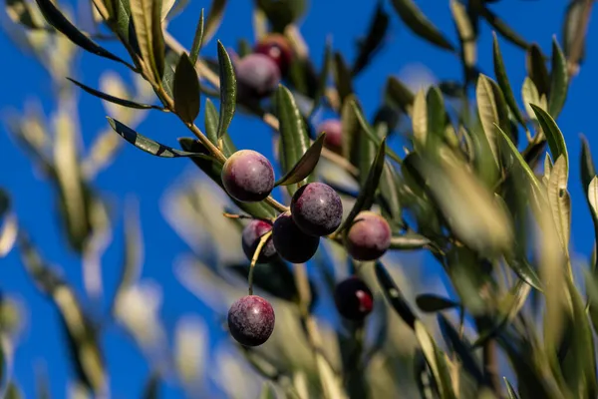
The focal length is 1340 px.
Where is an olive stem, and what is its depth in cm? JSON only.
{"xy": [255, 258], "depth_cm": 47.2}
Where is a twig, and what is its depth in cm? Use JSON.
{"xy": [266, 116], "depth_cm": 60.8}
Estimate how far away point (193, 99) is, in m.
0.43
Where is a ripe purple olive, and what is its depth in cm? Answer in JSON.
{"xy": [248, 176], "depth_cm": 42.6}
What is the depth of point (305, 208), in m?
0.43
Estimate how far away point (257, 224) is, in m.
0.49
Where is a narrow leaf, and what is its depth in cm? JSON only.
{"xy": [149, 143], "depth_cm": 43.3}
